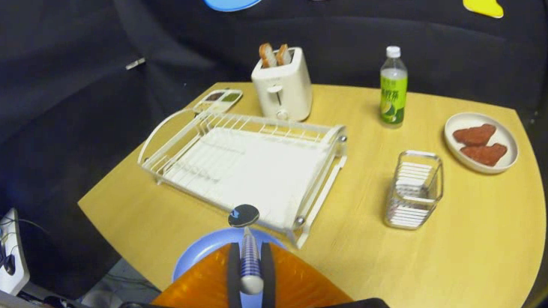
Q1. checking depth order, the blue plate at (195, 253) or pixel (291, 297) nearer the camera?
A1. pixel (291, 297)

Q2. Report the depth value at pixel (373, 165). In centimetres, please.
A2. 48.2cm

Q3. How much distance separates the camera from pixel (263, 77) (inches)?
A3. 22.3in

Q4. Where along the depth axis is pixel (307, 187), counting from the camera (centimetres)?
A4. 36.8cm

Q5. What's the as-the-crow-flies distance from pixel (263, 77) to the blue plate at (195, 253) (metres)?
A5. 0.466m

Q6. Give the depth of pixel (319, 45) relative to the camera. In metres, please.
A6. 0.741m

